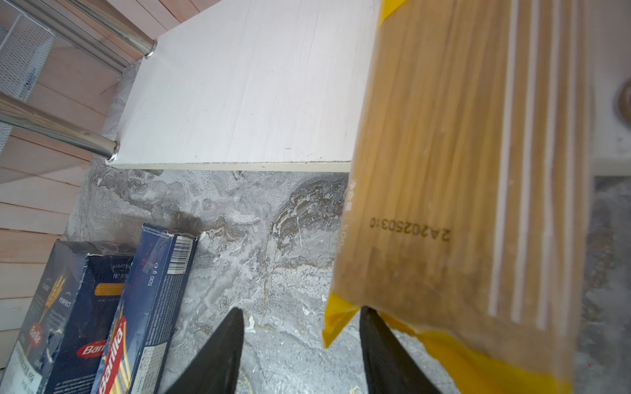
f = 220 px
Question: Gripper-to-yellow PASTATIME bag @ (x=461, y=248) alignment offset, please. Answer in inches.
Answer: Right by 2.1 inches, then up by 1.5 inches

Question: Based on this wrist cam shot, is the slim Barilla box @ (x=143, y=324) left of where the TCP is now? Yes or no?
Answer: Yes

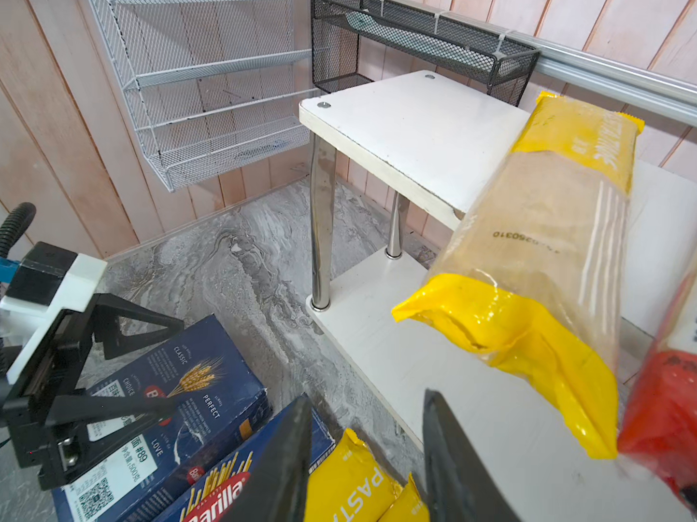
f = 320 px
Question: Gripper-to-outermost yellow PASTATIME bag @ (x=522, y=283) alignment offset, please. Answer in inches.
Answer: Right by 2.4 inches, then up by 0.4 inches

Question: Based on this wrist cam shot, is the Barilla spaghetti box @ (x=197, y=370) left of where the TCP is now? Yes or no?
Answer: Yes

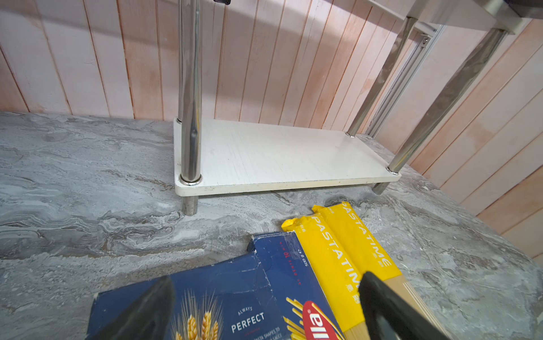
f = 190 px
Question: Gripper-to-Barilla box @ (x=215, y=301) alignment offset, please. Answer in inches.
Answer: Left by 1.7 inches, then down by 2.8 inches

